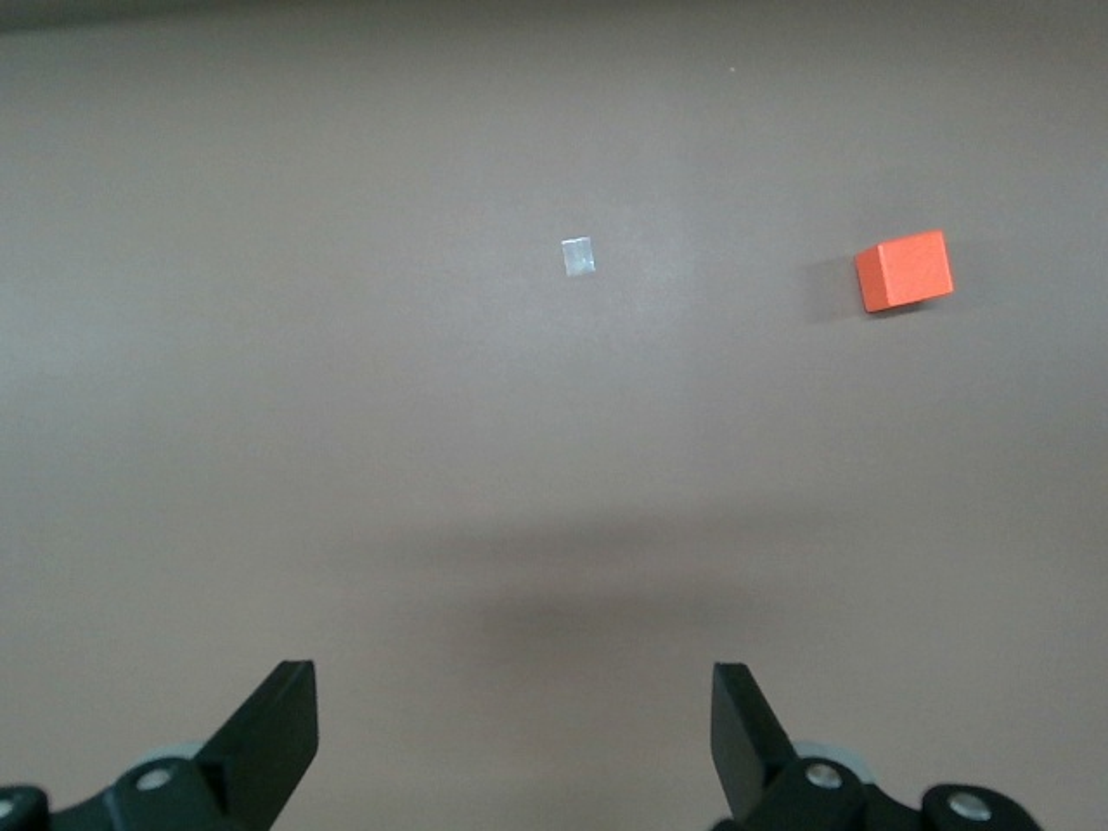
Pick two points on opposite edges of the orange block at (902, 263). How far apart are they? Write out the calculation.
Physical size ≈ 4.9 cm
Edge pixels: (897, 240), (911, 302)
Size in pixels = √((911 - 897)² + (302 - 240)²) = 64 px
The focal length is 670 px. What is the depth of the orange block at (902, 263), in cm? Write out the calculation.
Depth = focal length × physical size / size in pixels = 670 × 4.9 / 64 = 51.3 cm
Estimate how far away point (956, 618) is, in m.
0.56
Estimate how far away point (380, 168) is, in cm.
57.0
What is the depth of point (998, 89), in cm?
53.8
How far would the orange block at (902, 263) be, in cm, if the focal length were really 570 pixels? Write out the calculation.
Depth = focal length × physical size / size in pixels = 570 × 4.9 / 64 = 43.6 cm
